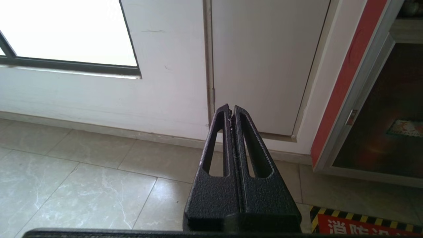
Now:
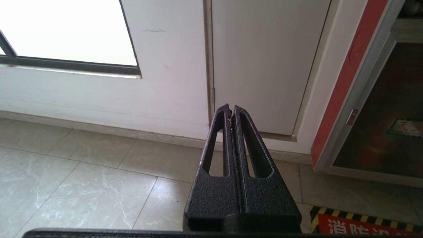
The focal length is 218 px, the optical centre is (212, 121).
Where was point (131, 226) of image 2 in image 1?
[130, 226]
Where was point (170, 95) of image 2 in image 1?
[170, 95]
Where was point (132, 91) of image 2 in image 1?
[131, 91]
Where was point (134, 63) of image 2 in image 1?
[134, 64]
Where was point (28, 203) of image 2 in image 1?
[28, 203]
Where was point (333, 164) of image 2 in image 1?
[333, 165]
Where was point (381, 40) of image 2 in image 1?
[380, 41]
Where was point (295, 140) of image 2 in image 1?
[295, 141]
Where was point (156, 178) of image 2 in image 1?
[156, 179]
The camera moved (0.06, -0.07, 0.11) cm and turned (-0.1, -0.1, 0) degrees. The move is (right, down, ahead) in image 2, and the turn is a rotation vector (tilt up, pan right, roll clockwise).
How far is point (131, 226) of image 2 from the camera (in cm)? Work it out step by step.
Same point in image 1: (130, 226)
Lens distortion: small
Corrected for the turn = (130, 226) rotated by (0.1, 0.1, 0) degrees = (131, 225)
Shift in y = 225 - 226 = -1 px, too small to triangulate
Estimated depth: about 115.8 cm
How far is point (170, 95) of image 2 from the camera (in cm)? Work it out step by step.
Same point in image 1: (170, 95)
Lens distortion: small
Corrected for the turn = (170, 95) rotated by (0.1, 0.1, 0) degrees = (170, 95)
Shift in x = 170 - 170 = 0 px, too small to triangulate
Estimated depth: about 132.4 cm
